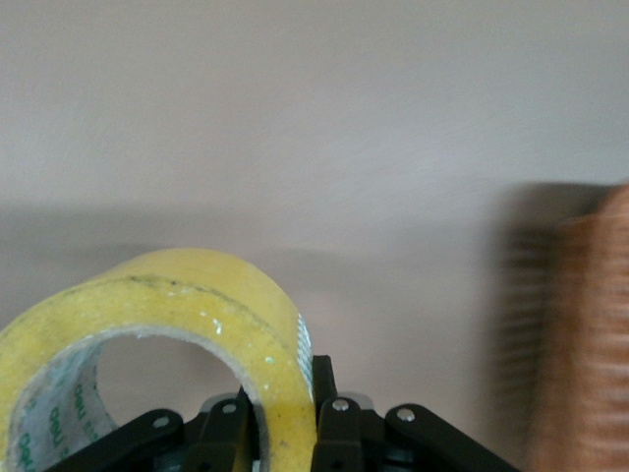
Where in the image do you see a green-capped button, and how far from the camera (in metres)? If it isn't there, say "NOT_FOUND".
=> NOT_FOUND
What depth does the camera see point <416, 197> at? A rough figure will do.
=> 0.25 meters
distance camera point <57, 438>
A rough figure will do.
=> 0.13 meters
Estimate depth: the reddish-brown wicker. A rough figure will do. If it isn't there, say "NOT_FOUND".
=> 0.21 meters
